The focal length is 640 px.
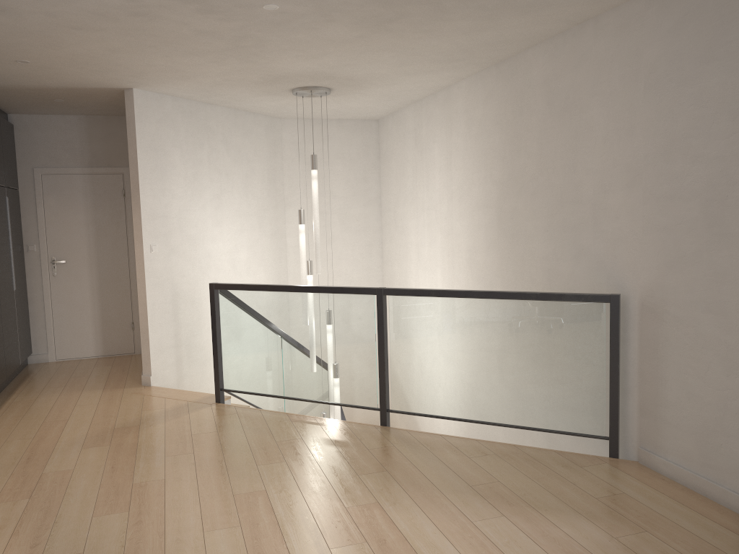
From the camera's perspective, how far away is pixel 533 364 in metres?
4.08

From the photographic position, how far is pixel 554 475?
12.0ft

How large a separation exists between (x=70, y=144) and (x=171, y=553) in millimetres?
5426

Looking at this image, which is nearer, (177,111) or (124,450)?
(124,450)

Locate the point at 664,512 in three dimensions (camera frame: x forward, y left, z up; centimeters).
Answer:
(318, -147, -117)

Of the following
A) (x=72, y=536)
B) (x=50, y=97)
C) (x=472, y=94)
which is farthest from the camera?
(x=50, y=97)

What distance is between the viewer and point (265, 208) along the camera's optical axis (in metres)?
7.41

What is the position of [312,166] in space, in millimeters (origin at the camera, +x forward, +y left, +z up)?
(5913, 523, 1017)

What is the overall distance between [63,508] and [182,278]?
3071 millimetres

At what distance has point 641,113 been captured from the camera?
11.9 ft

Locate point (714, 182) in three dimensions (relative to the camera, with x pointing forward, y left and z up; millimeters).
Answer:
(3188, -1717, 473)

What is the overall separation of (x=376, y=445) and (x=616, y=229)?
2.05 meters

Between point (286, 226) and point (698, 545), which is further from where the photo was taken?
point (286, 226)

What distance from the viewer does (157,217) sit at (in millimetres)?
5947

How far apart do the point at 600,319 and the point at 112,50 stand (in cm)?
369

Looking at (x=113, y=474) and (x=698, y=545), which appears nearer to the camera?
(x=698, y=545)

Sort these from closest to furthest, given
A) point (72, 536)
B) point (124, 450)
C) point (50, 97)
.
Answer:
point (72, 536) < point (124, 450) < point (50, 97)

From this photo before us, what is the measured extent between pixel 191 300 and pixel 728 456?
4.81 m

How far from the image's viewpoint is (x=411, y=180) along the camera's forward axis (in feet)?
23.2

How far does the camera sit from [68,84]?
5.45 m

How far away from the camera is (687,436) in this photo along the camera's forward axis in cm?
345

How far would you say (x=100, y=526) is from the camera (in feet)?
10.5

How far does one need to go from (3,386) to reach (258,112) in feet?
12.5
